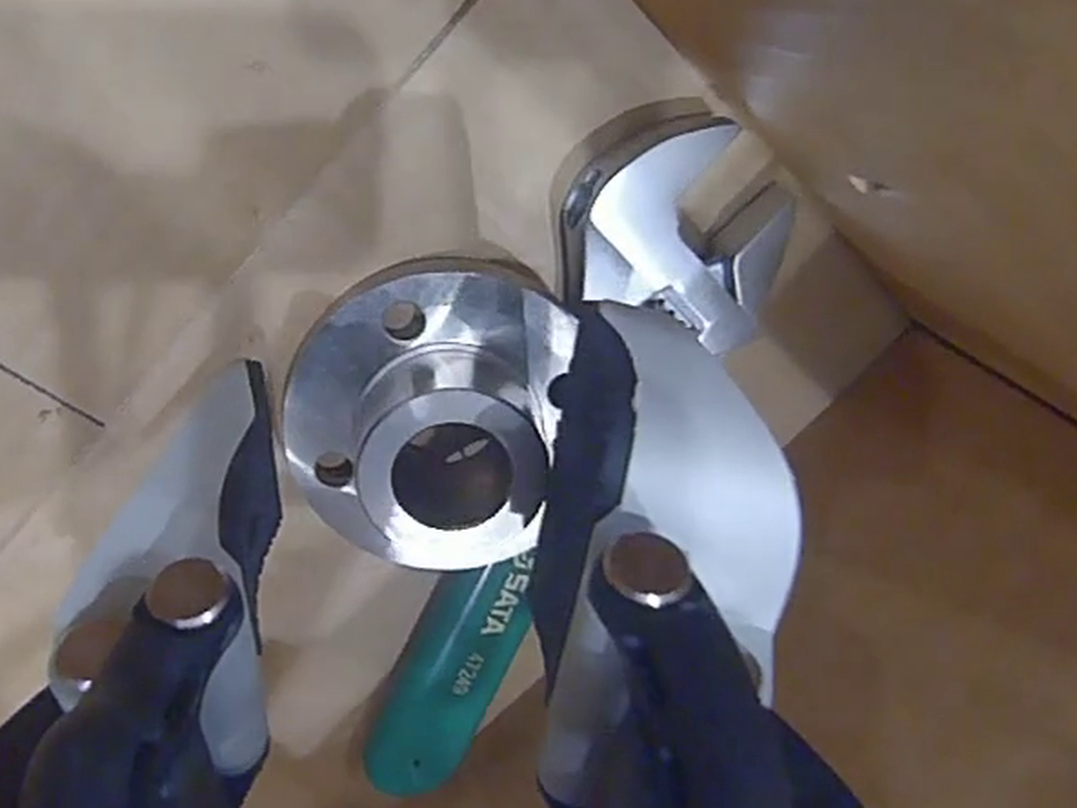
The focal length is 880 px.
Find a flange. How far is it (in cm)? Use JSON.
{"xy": [359, 366], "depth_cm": 14.0}
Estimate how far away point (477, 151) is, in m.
0.142
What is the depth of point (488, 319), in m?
0.138
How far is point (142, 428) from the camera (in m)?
0.154
